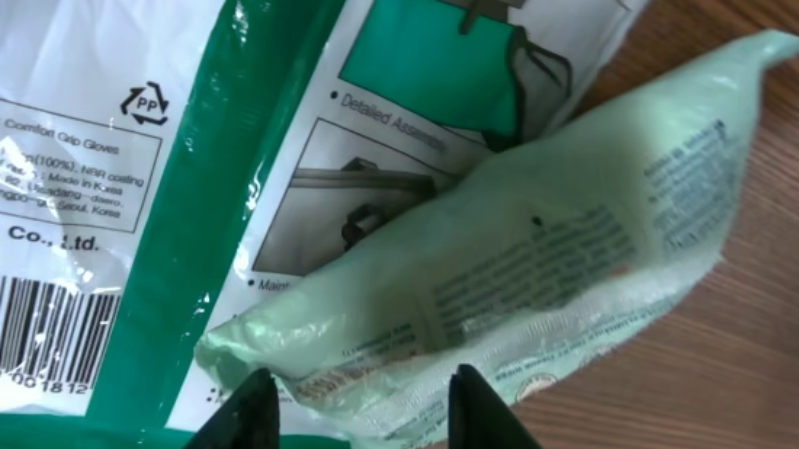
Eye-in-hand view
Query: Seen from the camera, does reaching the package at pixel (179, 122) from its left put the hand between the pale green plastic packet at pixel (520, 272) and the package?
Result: No
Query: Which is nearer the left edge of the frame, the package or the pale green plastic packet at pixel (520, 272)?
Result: The package
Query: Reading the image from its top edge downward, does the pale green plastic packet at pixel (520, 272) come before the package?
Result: No
